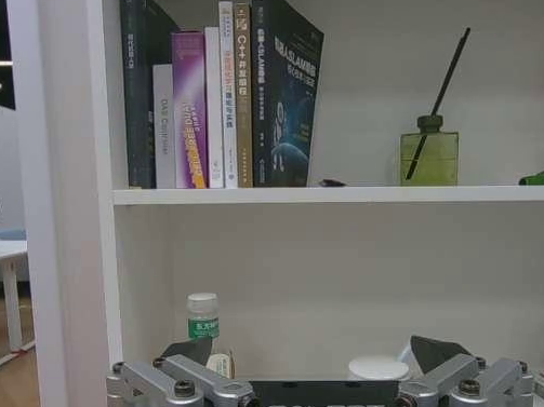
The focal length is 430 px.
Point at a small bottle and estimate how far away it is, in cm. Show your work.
Pixel: (434, 170)
Edges: (400, 150), (458, 150)
Span in the image = 458 - 400 = 58 px
True span ≈ 8.9 cm
Distance from the camera = focal length * true span / span in the image = 430 * 8.9 / 58 = 66.0 cm
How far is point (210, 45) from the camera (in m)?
0.552
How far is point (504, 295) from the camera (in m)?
0.781
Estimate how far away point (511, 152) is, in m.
0.752
